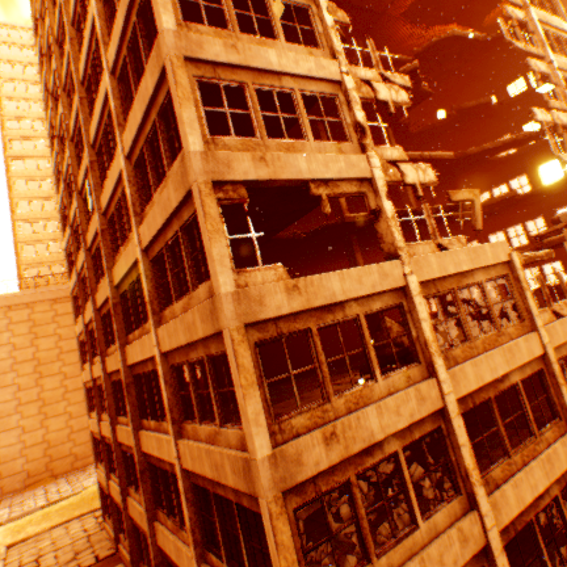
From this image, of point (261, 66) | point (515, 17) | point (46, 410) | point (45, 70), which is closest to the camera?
point (261, 66)

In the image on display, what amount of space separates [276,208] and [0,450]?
43822mm

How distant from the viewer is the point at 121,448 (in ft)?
67.3

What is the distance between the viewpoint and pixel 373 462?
9159 millimetres

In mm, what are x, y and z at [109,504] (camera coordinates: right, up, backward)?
(-9981, -12638, -26977)

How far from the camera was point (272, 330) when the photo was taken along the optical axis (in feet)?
28.5

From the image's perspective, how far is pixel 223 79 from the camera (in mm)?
9467

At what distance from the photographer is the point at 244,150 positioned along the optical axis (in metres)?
9.32

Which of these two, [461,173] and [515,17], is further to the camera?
[461,173]

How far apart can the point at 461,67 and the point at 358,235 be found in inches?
527

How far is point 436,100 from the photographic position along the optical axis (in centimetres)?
2732

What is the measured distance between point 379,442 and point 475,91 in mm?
27120

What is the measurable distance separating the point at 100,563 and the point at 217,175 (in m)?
23.1

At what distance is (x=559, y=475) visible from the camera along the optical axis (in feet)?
39.4

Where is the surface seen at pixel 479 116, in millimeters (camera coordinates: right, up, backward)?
(12277, 10452, -24374)

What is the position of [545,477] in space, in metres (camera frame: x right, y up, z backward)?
(7.05, -5.12, -11.50)

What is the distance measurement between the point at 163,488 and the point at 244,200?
10.5m

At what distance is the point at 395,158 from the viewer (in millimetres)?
11826

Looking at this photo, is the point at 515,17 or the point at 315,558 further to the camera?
the point at 515,17

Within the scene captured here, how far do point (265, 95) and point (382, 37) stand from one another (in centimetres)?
1691

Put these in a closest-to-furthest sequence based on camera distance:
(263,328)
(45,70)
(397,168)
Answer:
1. (263,328)
2. (397,168)
3. (45,70)

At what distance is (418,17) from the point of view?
74.4 ft

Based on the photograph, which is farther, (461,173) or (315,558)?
(461,173)
